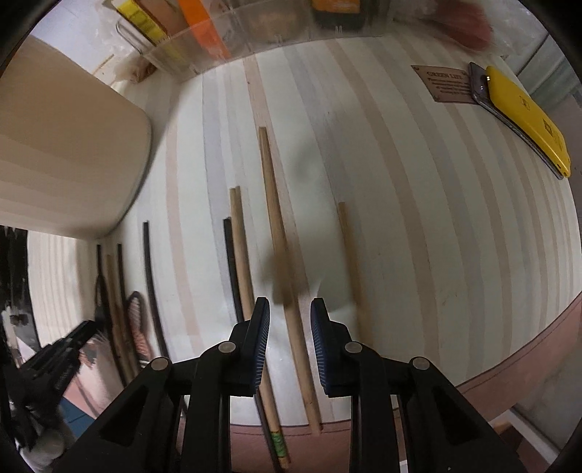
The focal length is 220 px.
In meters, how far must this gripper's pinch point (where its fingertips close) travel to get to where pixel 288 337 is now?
0.029

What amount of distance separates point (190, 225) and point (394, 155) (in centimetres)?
16.1

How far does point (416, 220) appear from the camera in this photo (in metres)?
0.135

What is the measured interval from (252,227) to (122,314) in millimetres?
157

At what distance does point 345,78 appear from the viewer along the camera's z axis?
0.482 feet

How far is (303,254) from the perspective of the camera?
14.7 cm

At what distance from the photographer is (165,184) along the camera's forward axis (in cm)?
16.8

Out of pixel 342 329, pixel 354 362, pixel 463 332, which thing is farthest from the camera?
pixel 463 332

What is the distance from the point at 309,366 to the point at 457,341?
115 mm

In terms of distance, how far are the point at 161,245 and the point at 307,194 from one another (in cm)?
12.5

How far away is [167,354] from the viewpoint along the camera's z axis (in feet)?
0.516

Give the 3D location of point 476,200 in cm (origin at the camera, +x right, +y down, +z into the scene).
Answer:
(14.3, -3.6, 12.6)

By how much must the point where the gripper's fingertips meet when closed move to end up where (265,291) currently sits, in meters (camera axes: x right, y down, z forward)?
(-0.019, -0.007, 0.020)

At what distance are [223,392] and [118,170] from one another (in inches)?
7.40

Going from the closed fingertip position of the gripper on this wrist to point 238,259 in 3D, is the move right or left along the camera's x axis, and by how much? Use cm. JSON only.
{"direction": "left", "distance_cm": 3.8}

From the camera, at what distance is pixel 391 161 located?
0.460 ft

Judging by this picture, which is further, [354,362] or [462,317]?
[462,317]

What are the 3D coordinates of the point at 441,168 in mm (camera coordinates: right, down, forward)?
(112, -59, 133)

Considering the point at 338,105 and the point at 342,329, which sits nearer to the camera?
the point at 342,329

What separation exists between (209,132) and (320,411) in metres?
0.242

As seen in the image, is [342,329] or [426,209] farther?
[426,209]

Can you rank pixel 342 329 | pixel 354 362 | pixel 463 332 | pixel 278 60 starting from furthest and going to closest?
pixel 278 60 → pixel 463 332 → pixel 342 329 → pixel 354 362

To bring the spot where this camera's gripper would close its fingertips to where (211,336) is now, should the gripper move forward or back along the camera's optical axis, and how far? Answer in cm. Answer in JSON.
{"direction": "forward", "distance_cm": 2.3}

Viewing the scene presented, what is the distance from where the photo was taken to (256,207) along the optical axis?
0.154m

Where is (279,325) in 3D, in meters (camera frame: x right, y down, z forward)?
(-0.008, 0.053, 0.146)

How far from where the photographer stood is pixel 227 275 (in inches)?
6.08

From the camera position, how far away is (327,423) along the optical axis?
0.437 ft
